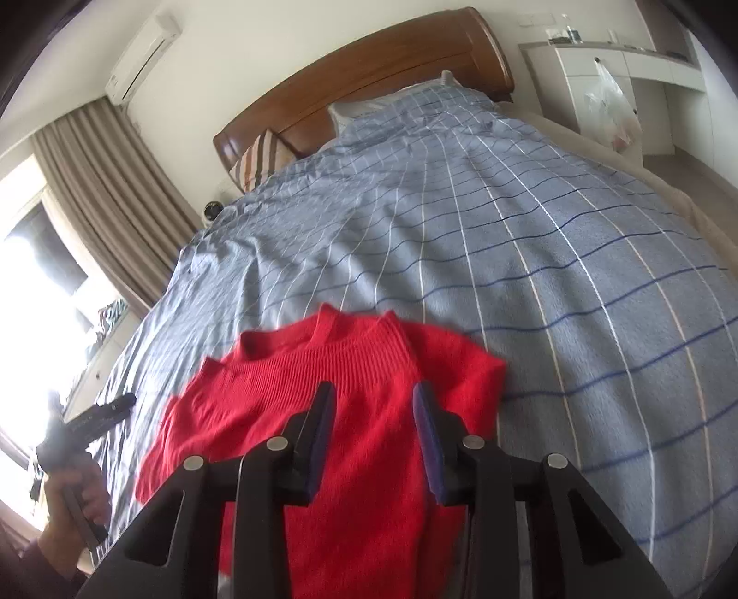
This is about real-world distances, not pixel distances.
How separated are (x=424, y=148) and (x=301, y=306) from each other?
57.1 centimetres

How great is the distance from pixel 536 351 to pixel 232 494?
0.583 feet

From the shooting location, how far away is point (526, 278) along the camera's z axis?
198mm

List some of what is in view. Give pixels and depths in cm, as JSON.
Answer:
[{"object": "brown wooden headboard", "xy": [369, 79], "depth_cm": 105.3}]

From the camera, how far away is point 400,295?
0.256m

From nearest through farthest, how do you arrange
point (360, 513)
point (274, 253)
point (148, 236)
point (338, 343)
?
point (360, 513), point (338, 343), point (274, 253), point (148, 236)

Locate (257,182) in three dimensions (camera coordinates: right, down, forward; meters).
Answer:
(-0.677, -0.787, 1.437)

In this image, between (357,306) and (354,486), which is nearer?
(354,486)

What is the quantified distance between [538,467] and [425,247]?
0.852ft

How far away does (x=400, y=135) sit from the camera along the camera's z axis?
81.9 cm

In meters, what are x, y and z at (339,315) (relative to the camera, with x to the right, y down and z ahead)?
(-0.030, -0.001, 0.259)

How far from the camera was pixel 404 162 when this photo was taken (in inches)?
24.24

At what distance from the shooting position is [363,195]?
549 millimetres

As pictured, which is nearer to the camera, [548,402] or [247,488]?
[247,488]

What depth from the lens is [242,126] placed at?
1336mm

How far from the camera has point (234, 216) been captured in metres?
1.077

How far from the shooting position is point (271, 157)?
4.523ft

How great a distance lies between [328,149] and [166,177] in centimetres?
177.0
